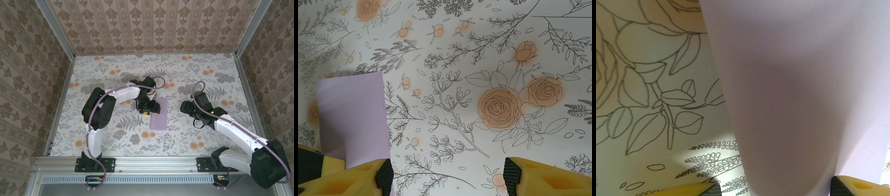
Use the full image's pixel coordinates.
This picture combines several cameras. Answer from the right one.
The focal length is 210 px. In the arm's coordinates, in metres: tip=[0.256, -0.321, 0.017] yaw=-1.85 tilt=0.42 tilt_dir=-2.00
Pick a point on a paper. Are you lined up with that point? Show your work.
Paper: at (810, 85)
Where the gripper would land: (769, 179)
Error right in the image ≈ 0.016 m
Error up in the image ≈ 0.044 m
Image right, in the arm's axes = (cos(yaw), sin(yaw)) = (cos(-1.85), sin(-1.85)) = (-0.276, -0.961)
Image up, in the arm's axes = (-sin(yaw), cos(yaw)) = (0.961, -0.276)
Move = error right × image right + error up × image up = 0.016 × (-0.276, -0.961) + 0.044 × (0.961, -0.276) = (0.038, -0.028) m
Goal = tip + move = (0.256, -0.321) + (0.038, -0.028) = (0.294, -0.349) m
Length of the move = √(0.038² + (-0.028)²) = 0.047 m
Lined up (within 0.02 m)? 0.047 ≥ 0.02, so no
